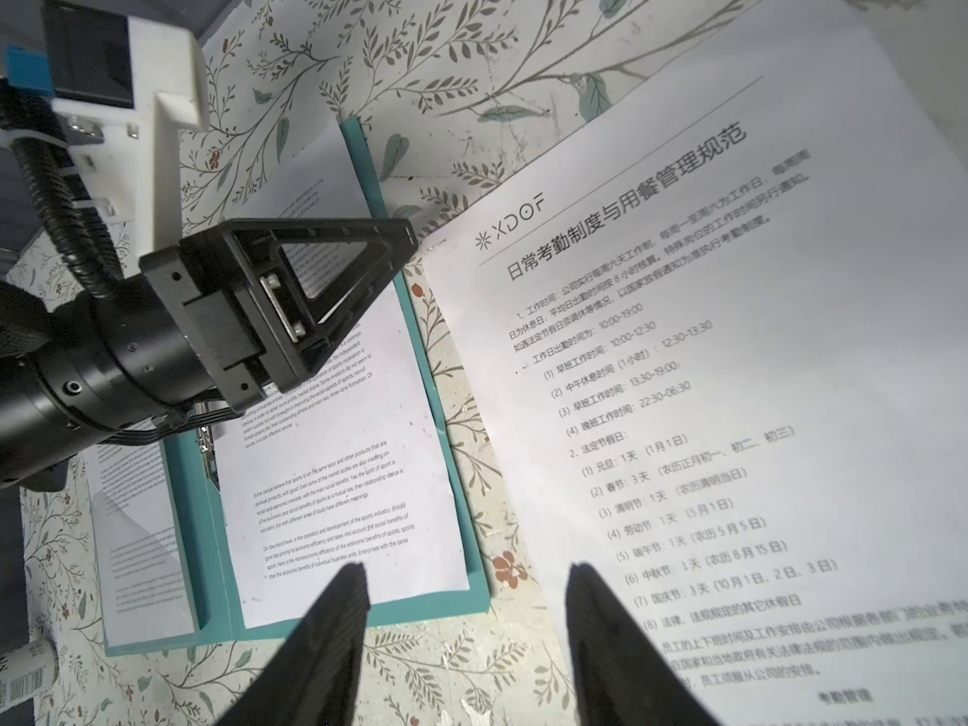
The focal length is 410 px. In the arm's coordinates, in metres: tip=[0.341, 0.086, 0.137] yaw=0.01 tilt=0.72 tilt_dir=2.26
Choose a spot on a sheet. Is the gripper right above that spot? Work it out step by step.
Sheet: at (761, 334)
Spot straight below the gripper: (586, 478)
Offset right in the image ≈ 0.075 m
Offset up in the image ≈ 0.063 m
Image right, in the arm's axes = (cos(yaw), sin(yaw)) = (cos(0.01), sin(0.01)) = (1.000, 0.010)
Image up, in the arm's axes = (-sin(yaw), cos(yaw)) = (-0.010, 1.000)
Move = offset right · image right + offset up · image up = 0.075 · (1.000, 0.010) + 0.063 · (-0.010, 1.000) = (0.074, 0.064) m
New position = tip + move = (0.341, 0.086) + (0.074, 0.064) = (0.415, 0.150) m
Distance to move = √(0.074² + 0.064²) = 0.098 m
Lined up (within 0.02 m)? 0.098 ≥ 0.02, so no
